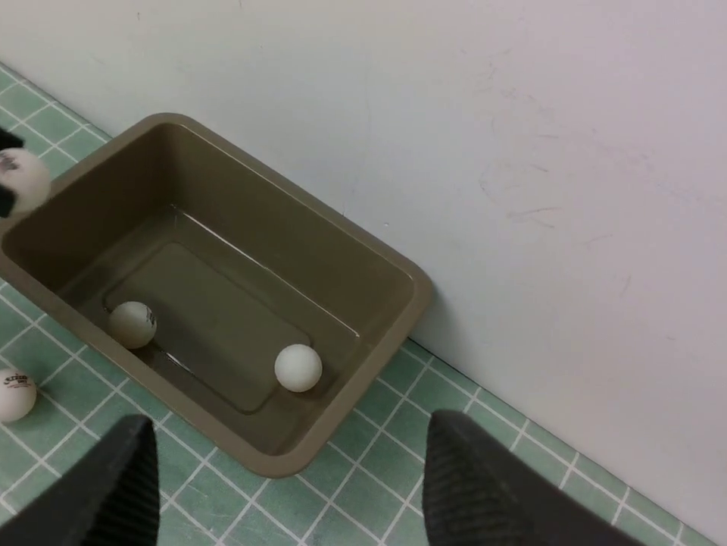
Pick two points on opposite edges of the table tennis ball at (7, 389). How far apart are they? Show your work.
Actual size ≈ 3.9 cm
Endpoints: (7, 369), (7, 422)
Size in the image = 422 - 369 = 53 px
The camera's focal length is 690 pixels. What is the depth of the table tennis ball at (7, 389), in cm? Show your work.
Depth = focal length * actual size / size in the image = 690 * 3.9 / 53 = 50.8 cm
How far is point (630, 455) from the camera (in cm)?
56.6
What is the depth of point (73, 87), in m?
0.72
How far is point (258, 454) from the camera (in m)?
0.46
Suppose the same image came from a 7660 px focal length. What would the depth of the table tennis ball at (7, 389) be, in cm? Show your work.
Depth = focal length * actual size / size in the image = 7660 * 3.9 / 53 = 563.7 cm
